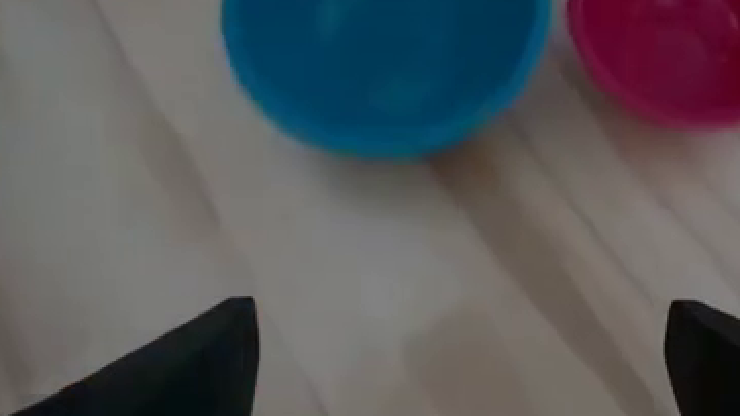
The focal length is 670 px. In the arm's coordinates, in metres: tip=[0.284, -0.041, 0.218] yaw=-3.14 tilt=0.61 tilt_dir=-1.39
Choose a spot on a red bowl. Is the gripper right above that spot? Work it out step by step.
Red bowl: pixel (694, 5)
Spot straight below the gripper: (478, 354)
Offset right in the image ≈ 0.113 m
Offset up in the image ≈ 0.174 m
Image right, in the arm's axes = (cos(yaw), sin(yaw)) = (cos(-3.14), sin(-3.14)) = (-1.000, -0.002)
Image up, in the arm's axes = (-sin(yaw), cos(yaw)) = (0.002, -1.000)
Move = offset right × image right + offset up × image up = 0.113 × (-1.000, -0.002) + 0.174 × (0.002, -1.000) = (-0.113, -0.174) m
New position = tip + move = (0.284, -0.041) + (-0.113, -0.174) = (0.171, -0.215) m
Distance to move = √((-0.113)² + (-0.174)²) = 0.207 m
Lined up (within 0.02 m)? 0.207 ≥ 0.02, so no
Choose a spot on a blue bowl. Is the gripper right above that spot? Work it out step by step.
Blue bowl: pixel (386, 3)
Spot straight below the gripper: (478, 354)
Offset right in the image ≈ -0.046 m
Offset up in the image ≈ 0.187 m
Image right, in the arm's axes = (cos(yaw), sin(yaw)) = (cos(-3.14), sin(-3.14)) = (-1.000, -0.002)
Image up, in the arm's axes = (-sin(yaw), cos(yaw)) = (0.002, -1.000)
Move = offset right × image right + offset up × image up = -0.046 × (-1.000, -0.002) + 0.187 × (0.002, -1.000) = (0.046, -0.187) m
New position = tip + move = (0.284, -0.041) + (0.046, -0.187) = (0.330, -0.228) m
Distance to move = √(0.046² + (-0.187)²) = 0.193 m
Lined up (within 0.02 m)? 0.193 ≥ 0.02, so no
